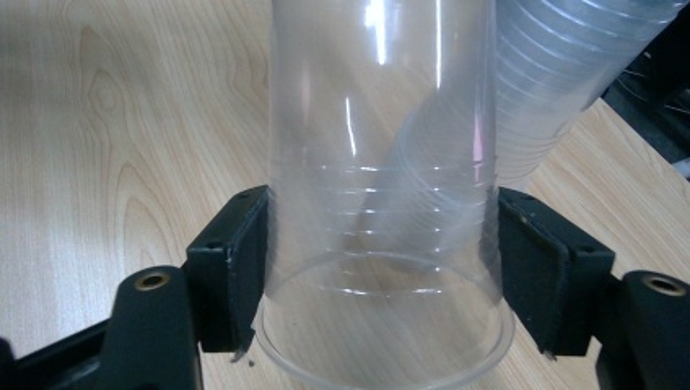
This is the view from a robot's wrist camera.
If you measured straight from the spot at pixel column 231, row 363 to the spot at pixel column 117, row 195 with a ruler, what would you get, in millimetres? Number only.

130

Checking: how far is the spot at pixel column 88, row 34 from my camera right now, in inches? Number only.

11.6

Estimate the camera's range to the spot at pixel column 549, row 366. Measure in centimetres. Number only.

22.6

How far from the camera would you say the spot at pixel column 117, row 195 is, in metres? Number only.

0.228

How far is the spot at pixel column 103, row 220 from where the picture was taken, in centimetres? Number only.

21.8

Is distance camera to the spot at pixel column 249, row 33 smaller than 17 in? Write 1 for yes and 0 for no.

1

